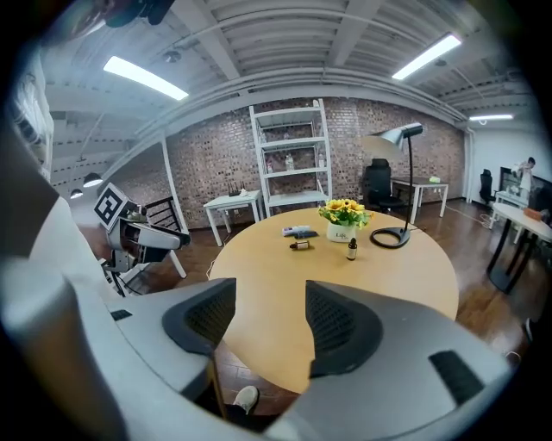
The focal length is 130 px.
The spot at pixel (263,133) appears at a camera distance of 1727mm.
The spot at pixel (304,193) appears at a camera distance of 2296mm.
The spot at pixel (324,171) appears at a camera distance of 2311mm.
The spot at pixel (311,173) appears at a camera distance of 2347mm.
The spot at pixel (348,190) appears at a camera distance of 2381mm.
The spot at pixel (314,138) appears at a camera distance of 1577mm.
